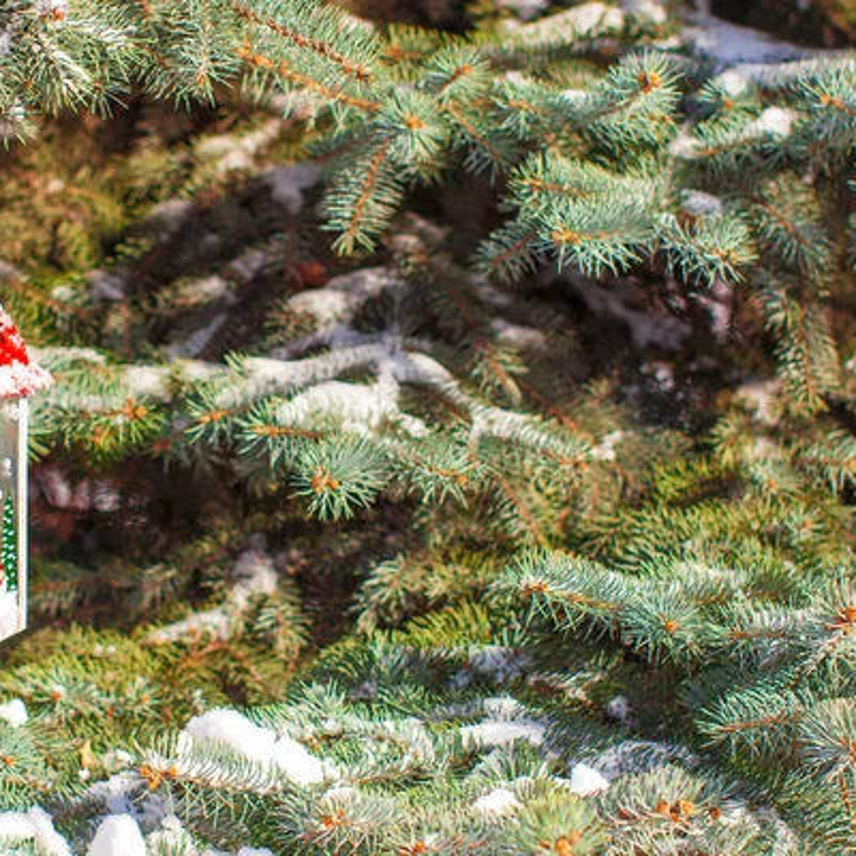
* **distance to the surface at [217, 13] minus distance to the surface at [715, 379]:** -0.26m.
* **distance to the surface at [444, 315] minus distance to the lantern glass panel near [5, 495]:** 0.19m.
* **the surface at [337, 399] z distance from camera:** 1.21m.
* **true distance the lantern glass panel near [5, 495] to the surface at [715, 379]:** 0.57m.
